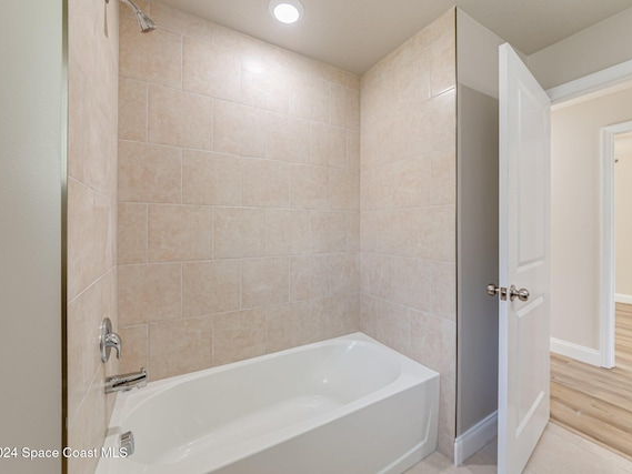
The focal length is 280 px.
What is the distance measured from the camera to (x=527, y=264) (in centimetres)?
140

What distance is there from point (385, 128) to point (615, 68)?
1.25m

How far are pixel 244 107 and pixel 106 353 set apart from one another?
1.43 meters

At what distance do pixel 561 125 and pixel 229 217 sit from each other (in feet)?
10.6

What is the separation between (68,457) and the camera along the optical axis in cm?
67

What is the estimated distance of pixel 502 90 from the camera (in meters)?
1.21

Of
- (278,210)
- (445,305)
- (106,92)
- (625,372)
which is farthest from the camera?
(625,372)

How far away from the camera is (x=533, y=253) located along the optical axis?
146 cm

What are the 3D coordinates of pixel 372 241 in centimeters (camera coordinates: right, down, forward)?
(43, 3, 210)

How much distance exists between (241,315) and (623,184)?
6.10 metres

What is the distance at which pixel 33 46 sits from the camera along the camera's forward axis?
20.8 inches

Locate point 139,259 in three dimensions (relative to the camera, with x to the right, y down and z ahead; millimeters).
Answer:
(-905, 114, 1525)

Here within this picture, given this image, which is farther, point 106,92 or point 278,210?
point 278,210

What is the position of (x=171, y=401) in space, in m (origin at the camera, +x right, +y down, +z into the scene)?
(-0.75, 0.86, 1.53)

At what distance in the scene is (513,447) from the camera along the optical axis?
1.27 m

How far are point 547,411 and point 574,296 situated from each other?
4.45 feet

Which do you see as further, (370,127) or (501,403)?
(370,127)

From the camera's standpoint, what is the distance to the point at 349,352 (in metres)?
2.01

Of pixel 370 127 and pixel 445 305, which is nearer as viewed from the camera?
pixel 445 305

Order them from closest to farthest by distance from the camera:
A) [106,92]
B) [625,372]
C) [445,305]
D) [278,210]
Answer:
[106,92] → [445,305] → [278,210] → [625,372]

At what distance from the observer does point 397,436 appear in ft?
4.70

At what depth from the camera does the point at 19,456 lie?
18.8 inches

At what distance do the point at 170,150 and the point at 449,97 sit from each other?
60.6 inches
